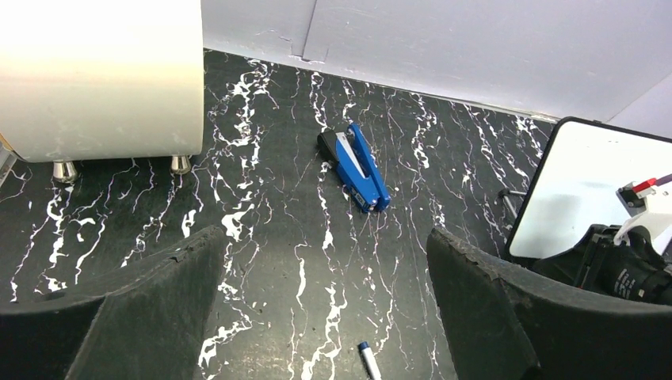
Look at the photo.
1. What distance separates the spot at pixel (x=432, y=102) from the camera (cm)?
70.7cm
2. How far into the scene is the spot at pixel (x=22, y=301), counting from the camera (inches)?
12.9in
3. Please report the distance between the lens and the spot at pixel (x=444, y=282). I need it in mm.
127mm
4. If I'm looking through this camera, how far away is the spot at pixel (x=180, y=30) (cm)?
28.2cm
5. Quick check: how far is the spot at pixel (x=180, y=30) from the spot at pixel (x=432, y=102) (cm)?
54.4cm
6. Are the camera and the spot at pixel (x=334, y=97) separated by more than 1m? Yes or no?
no
